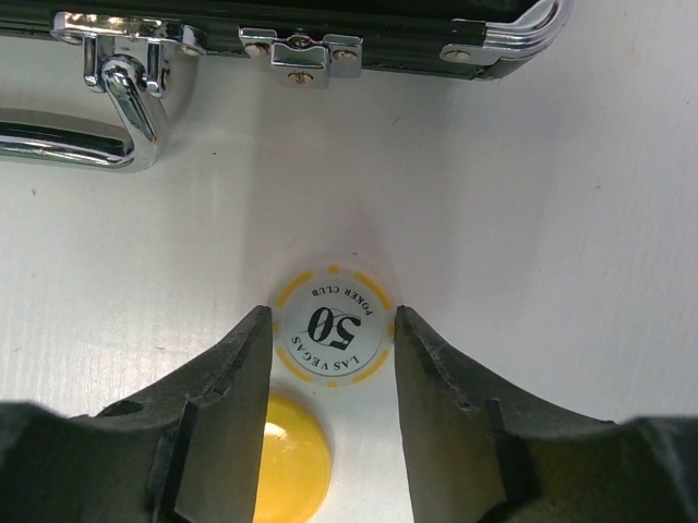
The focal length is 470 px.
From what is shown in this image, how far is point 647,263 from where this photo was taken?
150 millimetres

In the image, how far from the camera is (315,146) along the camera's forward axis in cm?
14.5

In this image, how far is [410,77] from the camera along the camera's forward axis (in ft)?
0.469

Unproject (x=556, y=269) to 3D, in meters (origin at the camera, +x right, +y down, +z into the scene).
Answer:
(0.066, 0.003, 0.151)

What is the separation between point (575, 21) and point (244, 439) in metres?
0.148

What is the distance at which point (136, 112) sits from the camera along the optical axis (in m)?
0.117

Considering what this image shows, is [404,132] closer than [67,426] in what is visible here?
No

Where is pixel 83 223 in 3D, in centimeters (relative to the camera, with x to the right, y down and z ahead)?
(-8.5, -1.2, 14.8)

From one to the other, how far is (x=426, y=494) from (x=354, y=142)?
3.90 inches

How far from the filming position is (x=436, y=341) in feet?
0.365

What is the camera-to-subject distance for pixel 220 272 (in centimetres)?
15.0

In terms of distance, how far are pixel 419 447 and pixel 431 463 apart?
0.46 inches

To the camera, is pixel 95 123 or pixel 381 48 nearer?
pixel 381 48

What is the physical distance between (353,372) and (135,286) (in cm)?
7.6

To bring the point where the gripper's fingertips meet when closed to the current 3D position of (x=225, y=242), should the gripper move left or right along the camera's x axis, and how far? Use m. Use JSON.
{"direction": "left", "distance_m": 0.035}

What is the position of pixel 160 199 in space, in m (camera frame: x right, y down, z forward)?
(-0.060, -0.019, 0.147)

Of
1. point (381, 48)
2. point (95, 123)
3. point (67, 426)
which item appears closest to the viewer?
point (67, 426)

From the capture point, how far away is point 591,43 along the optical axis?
0.142 meters

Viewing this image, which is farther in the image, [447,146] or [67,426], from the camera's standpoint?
[447,146]

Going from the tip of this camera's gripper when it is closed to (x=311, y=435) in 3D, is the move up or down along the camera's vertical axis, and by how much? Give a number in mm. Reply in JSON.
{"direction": "down", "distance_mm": 40}

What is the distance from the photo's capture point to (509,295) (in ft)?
0.497

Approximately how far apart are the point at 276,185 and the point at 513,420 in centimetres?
10.3

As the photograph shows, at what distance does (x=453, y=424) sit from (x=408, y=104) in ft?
0.334

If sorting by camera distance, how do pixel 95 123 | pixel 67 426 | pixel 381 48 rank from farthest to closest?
pixel 95 123 > pixel 381 48 > pixel 67 426

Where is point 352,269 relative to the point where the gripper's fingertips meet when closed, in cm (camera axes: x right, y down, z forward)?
(0.6, -1.4, 0.1)

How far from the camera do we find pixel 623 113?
0.474ft

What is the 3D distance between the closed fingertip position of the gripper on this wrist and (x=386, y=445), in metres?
0.049
